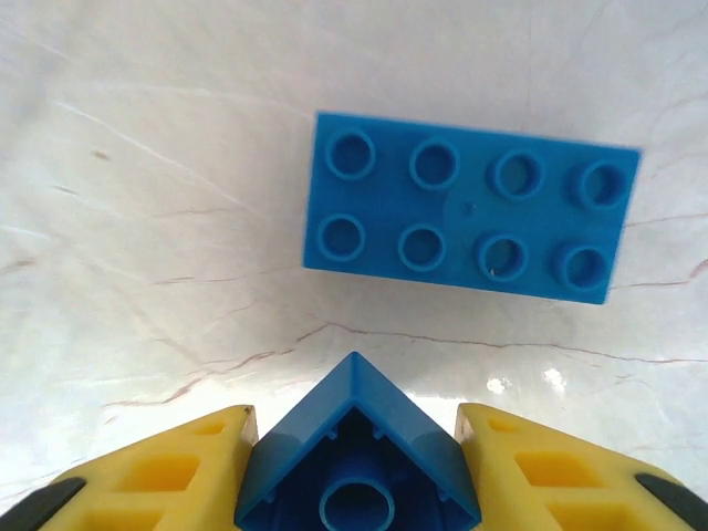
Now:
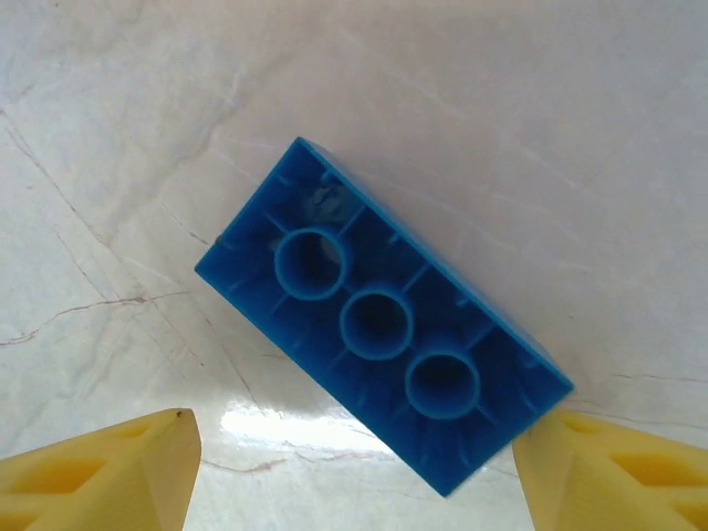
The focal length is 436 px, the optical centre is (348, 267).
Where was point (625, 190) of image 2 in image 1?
[418, 49]
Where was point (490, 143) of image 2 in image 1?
[295, 35]
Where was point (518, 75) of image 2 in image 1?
out of view
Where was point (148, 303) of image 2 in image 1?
[33, 264]
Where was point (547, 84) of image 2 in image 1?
out of view
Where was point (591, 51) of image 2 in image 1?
out of view
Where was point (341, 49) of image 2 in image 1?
out of view
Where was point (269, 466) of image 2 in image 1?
[186, 389]
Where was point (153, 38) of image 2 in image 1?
out of view
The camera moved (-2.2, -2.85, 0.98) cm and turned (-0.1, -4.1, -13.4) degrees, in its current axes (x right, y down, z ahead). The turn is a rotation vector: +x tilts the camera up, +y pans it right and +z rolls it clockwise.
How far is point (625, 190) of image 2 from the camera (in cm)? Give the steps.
In image 1: (418, 49)
Lens distortion: small
Corrected for the turn = (418, 49) rotated by (0.1, 4.1, 13.4) degrees = (500, 70)
Parallax in x = 500 - 625 = -125 px
Pixels from centre = 500 - 348 = 152 px
Depth = (focal length * move right - pixels from centre * move ahead) / parallax = (436 * (-2.2) - 152 * 0.98) / (-125) = (-959.2 - 148.96) / (-125) = -1108.16 / (-125) = 8.9 cm
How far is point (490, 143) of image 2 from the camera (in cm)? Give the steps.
In image 1: (295, 35)
Lens distortion: small
Corrected for the turn = (295, 35) rotated by (0.1, 4.1, 13.4) degrees = (381, 32)
Parallax in y = 32 - 143 = -111 px
Pixels from centre = 32 - 267 = -235 px
Depth = (focal length * move down - pixels from centre * move ahead) / parallax = (436 * (-2.85) - (-235) * 0.98) / (-111) = (-1242.6 - (-230.3)) / (-111) = -1012.3 / (-111) = 9.1 cm
